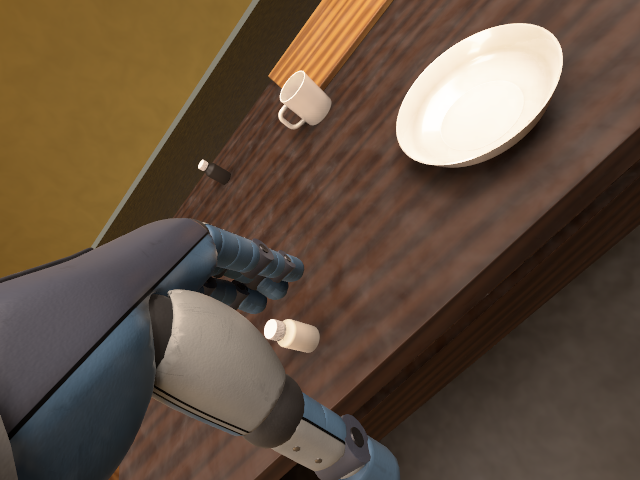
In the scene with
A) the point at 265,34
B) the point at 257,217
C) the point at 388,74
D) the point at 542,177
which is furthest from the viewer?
the point at 265,34

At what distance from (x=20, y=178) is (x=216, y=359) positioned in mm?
7259

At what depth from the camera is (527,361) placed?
1112mm

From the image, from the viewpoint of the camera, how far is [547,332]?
3.622 feet

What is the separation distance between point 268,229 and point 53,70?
19.501ft

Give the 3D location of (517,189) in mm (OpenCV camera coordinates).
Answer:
(248, -63, 427)

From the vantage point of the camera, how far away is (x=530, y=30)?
44.0 cm

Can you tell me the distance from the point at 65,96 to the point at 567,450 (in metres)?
6.645

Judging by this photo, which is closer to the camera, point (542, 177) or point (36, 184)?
point (542, 177)

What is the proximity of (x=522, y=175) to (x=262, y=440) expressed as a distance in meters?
0.457

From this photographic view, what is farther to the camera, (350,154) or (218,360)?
(350,154)

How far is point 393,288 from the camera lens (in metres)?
0.496

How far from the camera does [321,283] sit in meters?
0.602

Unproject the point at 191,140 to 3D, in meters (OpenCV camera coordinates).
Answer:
(-1.754, -1.358, 4.636)

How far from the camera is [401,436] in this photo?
1294 millimetres

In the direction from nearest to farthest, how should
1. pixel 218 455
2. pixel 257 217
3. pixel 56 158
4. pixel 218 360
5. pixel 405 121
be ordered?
pixel 218 360 → pixel 405 121 → pixel 218 455 → pixel 257 217 → pixel 56 158

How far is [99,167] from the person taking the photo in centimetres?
578.3

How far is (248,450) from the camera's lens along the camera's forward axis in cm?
57.2

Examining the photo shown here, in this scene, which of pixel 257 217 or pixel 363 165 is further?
pixel 257 217

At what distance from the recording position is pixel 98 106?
5268 millimetres

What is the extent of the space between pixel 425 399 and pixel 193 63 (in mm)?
5945

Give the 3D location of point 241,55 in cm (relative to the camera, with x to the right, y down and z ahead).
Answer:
(-104.7, -246.1, 452.9)

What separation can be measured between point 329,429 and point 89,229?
7594mm
